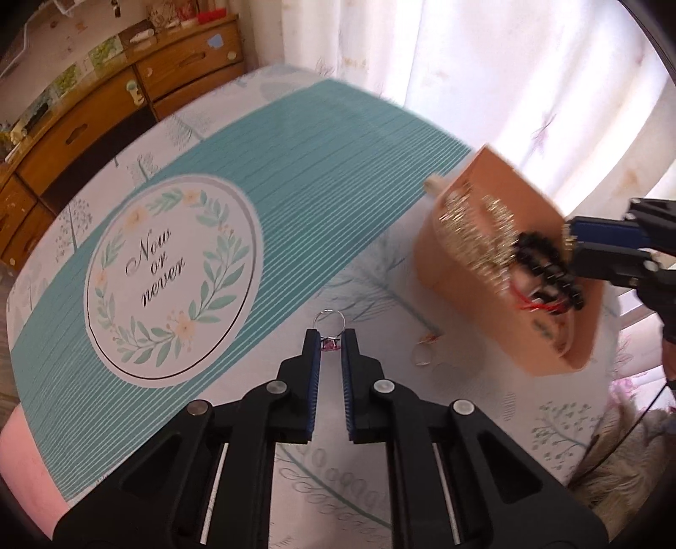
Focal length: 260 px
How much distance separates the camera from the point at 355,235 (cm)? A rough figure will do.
It's about 20 centimeters away.
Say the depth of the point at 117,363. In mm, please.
About 151 millimeters from the camera.
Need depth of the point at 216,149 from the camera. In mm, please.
I'd estimate 250 millimeters.
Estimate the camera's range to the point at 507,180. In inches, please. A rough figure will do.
Around 8 inches.
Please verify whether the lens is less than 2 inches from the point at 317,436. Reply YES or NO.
NO
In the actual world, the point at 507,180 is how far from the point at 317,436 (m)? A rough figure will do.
The distance is about 0.26 meters.
